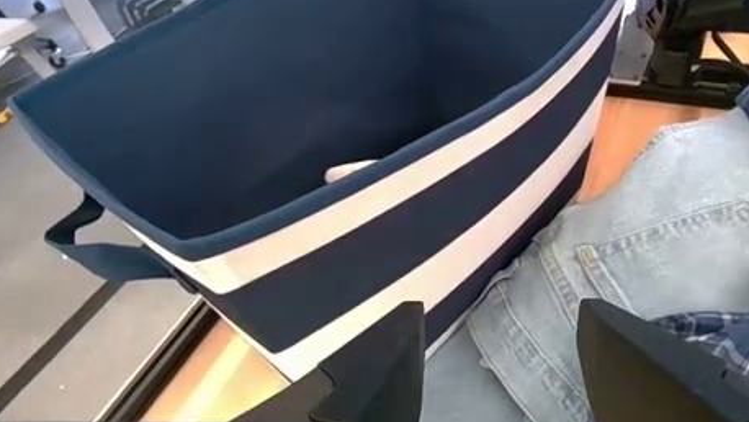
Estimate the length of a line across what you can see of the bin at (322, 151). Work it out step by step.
Real size ≈ 38.1 cm
Edge pixels: (102, 276), (615, 36)
Size in pixels = √((615 - 102)² + (276 - 36)²) = 566 px
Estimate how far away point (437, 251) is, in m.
0.352
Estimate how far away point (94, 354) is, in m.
1.745
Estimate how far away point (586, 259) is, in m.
0.418
